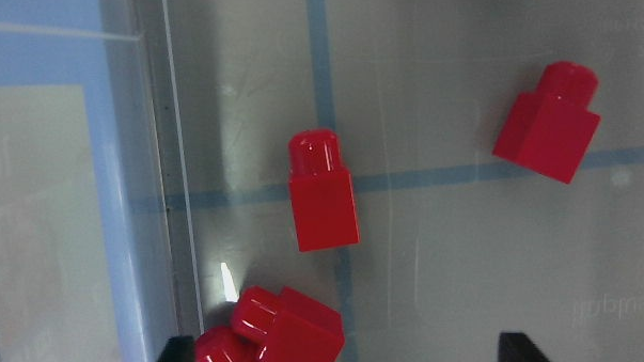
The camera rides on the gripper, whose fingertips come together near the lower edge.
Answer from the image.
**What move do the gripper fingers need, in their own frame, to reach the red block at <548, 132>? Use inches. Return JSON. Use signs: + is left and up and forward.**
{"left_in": -4, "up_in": 3, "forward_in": 4}

